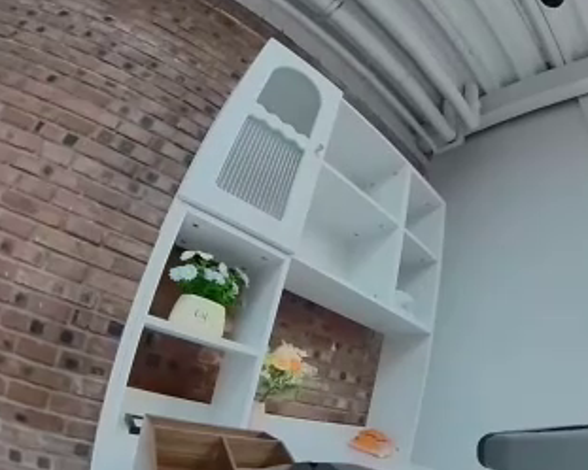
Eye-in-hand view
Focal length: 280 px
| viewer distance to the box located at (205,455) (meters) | 0.28 |
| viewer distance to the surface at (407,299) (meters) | 1.06 |
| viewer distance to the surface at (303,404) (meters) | 0.95 |
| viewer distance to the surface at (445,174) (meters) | 1.87 |
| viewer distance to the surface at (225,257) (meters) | 0.79 |
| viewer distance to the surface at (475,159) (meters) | 1.74 |
